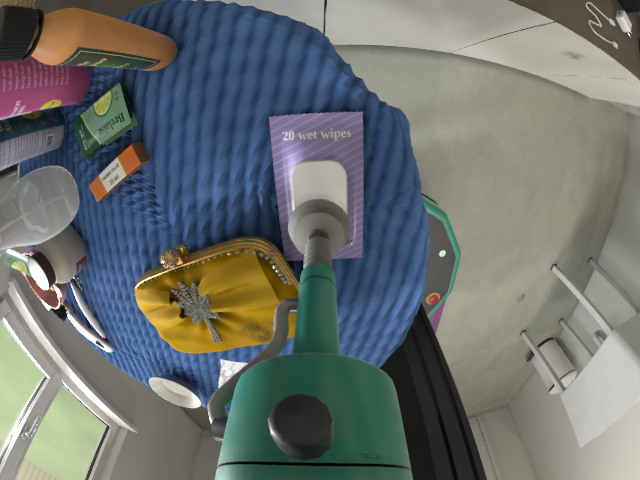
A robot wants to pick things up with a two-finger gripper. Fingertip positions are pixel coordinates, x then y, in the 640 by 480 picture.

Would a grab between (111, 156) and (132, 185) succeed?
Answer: Yes

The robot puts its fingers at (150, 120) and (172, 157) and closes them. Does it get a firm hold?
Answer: No

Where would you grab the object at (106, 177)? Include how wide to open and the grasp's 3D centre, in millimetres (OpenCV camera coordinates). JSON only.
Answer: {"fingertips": [[112, 153], [130, 188]], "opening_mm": 45, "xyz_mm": [-209, -72, 214]}

